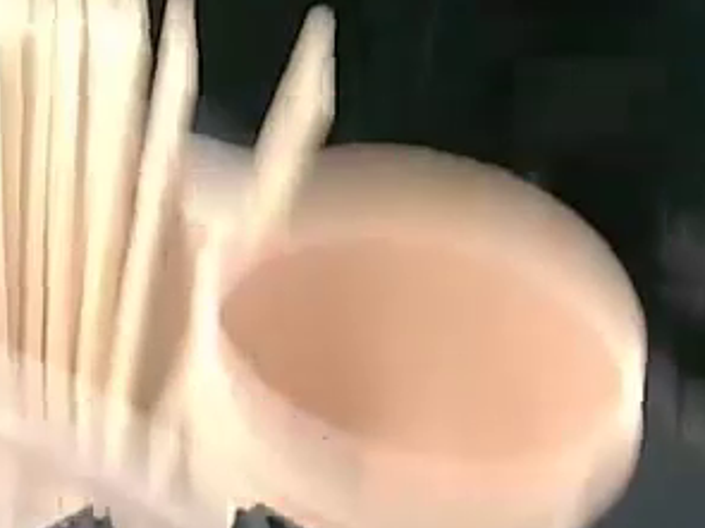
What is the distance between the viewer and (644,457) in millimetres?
413

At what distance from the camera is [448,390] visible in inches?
9.15

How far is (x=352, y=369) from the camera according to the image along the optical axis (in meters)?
0.236

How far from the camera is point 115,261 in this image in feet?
0.780

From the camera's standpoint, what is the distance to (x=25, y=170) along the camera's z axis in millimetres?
225
